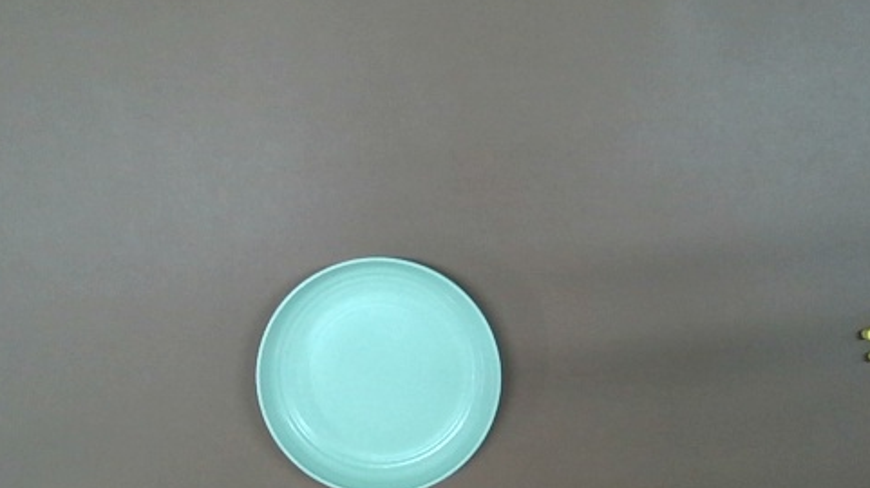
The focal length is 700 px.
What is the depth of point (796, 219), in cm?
57.7
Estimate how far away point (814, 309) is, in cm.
58.6
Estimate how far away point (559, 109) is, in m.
0.57
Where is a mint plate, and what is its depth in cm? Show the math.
Pixel: (377, 378)
Edge pixels: (255, 376), (501, 376)
Apparent span = 501 - 255 = 246 px
Actual span ≈ 20.3 cm
Distance from the camera = focal length * actual span / apparent span = 700 * 20.3 / 246 = 57.8 cm
